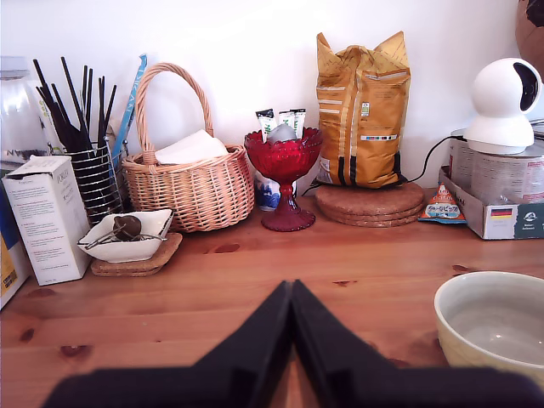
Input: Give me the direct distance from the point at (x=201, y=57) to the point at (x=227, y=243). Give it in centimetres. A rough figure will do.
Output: I'd say 34 centimeters.
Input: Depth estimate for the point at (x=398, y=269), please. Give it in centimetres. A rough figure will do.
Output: Roughly 48 centimeters from the viewpoint.
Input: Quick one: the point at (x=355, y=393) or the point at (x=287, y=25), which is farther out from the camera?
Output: The farther one is the point at (x=287, y=25).
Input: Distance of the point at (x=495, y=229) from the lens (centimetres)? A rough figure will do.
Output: Around 52 centimeters.
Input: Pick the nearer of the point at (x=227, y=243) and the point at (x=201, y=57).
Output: I'd say the point at (x=227, y=243).
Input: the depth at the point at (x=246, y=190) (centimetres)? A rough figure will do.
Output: Depth: 63 centimeters.
